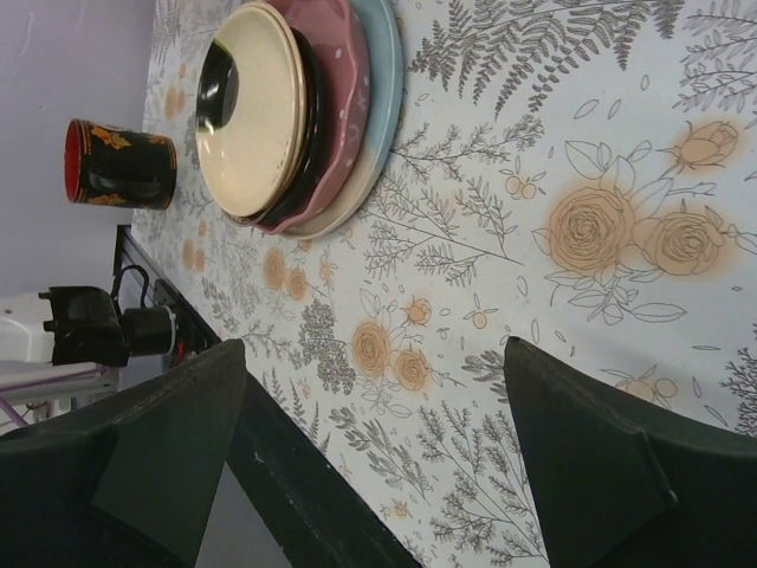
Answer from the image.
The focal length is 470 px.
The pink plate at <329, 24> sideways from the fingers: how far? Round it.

3 cm to the left

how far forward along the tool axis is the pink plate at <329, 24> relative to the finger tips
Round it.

26 cm

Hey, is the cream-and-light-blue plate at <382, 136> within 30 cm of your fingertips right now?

yes

